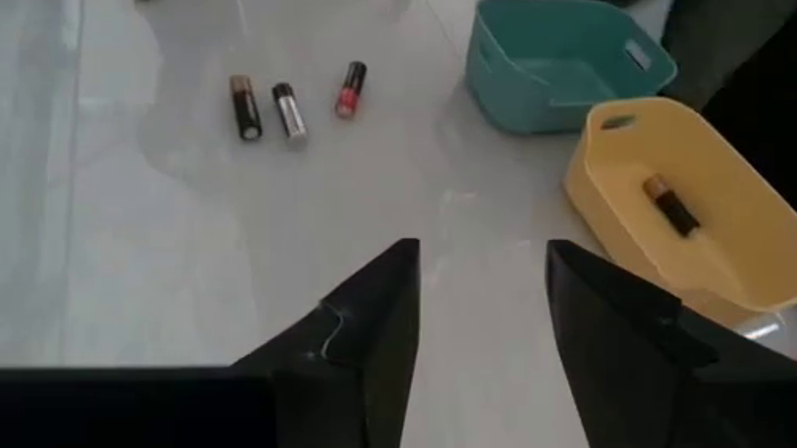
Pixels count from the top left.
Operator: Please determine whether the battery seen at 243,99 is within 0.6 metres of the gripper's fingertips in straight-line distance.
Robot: Yes.
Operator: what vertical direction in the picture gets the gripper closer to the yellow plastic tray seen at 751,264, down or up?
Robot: down
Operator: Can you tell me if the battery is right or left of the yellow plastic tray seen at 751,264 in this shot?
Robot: left
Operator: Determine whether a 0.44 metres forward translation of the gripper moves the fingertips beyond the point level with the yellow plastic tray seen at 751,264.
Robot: Yes.
